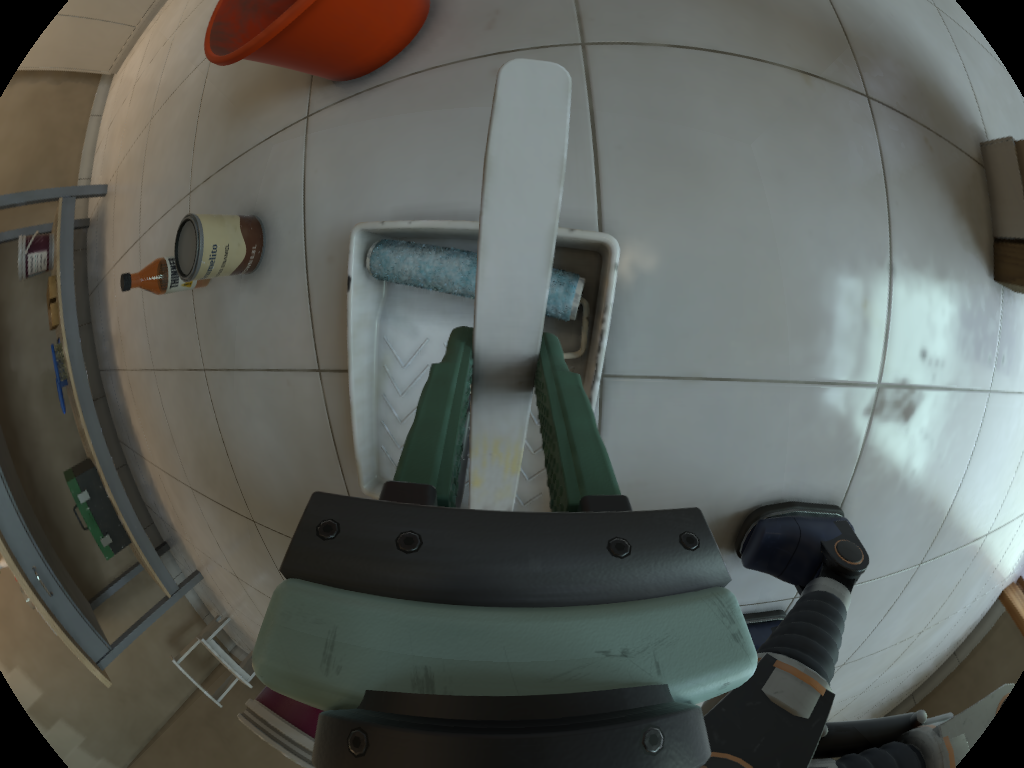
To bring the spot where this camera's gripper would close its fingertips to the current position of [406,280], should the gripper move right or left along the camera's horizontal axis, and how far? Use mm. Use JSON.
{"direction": "left", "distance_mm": 110}

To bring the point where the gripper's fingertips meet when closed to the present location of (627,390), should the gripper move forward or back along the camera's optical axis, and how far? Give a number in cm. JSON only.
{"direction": "forward", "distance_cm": 21.3}

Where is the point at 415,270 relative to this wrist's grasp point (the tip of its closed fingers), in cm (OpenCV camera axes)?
(-9.6, -9.9, 17.7)

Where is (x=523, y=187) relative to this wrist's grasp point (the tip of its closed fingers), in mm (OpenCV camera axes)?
(8, -49, -59)

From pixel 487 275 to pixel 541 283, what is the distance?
20mm

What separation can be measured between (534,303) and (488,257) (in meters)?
0.025

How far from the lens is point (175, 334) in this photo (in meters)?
0.578

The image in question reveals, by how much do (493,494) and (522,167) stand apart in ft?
0.521

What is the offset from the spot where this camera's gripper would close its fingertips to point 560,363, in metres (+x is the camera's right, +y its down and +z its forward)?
(0.023, 0.010, -0.030)

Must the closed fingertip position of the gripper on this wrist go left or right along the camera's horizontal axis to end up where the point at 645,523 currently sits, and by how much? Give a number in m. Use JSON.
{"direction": "right", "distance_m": 0.030}

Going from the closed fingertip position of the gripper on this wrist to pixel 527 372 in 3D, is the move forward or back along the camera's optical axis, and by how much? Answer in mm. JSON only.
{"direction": "back", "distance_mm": 19}

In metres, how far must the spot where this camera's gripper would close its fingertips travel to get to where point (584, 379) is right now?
0.214

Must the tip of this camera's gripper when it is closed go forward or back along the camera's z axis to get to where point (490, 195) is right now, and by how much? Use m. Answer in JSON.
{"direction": "back", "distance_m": 0.058}

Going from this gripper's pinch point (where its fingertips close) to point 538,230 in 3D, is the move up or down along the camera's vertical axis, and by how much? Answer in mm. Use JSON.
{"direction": "up", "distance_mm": 36}

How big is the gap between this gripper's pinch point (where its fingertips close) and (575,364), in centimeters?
21.1

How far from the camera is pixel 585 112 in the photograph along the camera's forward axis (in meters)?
0.298

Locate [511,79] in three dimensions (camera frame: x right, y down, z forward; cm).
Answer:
(0.0, -10.1, 8.7)

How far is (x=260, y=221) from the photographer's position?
426mm

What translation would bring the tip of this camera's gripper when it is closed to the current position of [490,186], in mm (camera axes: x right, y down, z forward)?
(-4, -49, -59)

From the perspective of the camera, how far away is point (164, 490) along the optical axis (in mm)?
916
